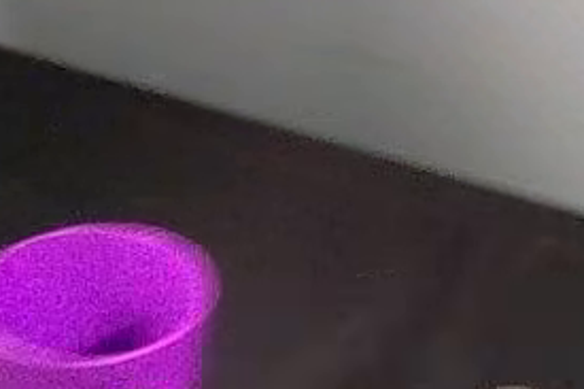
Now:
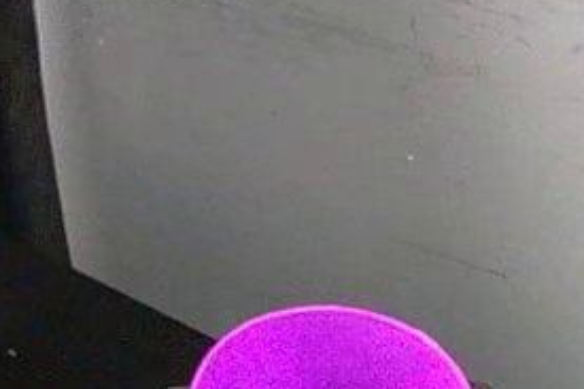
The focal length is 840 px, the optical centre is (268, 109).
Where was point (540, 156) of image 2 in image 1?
out of view
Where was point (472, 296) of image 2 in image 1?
[392, 93]
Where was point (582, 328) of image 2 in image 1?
[494, 110]
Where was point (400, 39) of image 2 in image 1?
out of view
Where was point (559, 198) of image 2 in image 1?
out of view
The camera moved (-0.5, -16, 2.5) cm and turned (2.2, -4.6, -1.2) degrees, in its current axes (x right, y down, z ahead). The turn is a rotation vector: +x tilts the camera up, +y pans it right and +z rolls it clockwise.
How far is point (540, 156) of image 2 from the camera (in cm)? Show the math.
Same point in image 1: out of view, so can't triangulate
Estimated depth ≈ 72.2 cm
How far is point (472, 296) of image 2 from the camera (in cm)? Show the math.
Same point in image 1: (392, 93)
Lens distortion: small
With the camera's turn undone = (392, 93) rotated by (-2.2, 4.6, 1.2) degrees = (462, 129)
Parallax in y = 129 - 296 = -167 px
Pixels from centre = 129 - 109 = 20 px
Depth = (focal length · move down - pixels from centre · move ahead) / parallax = (840 · (-16) - 20 · 2.5) / (-167) = (-13440 - 50) / (-167) = -13490 / (-167) = 80.8 cm
